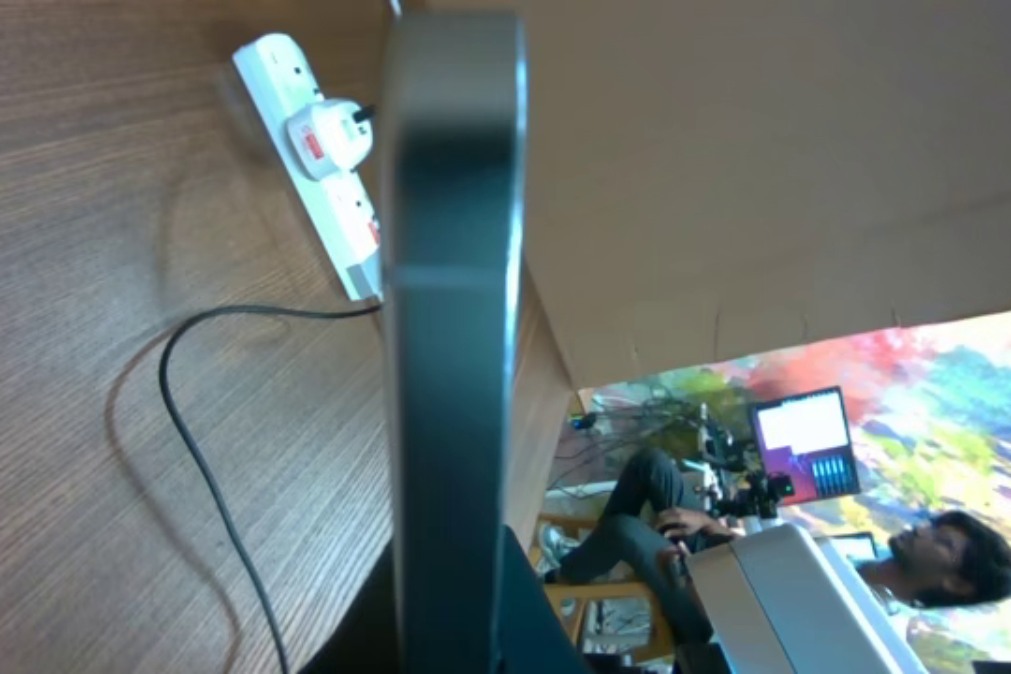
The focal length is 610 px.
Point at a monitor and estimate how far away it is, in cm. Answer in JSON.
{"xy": [802, 431], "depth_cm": 233.4}
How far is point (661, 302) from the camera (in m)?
0.848
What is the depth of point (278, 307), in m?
0.421
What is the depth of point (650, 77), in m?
0.699
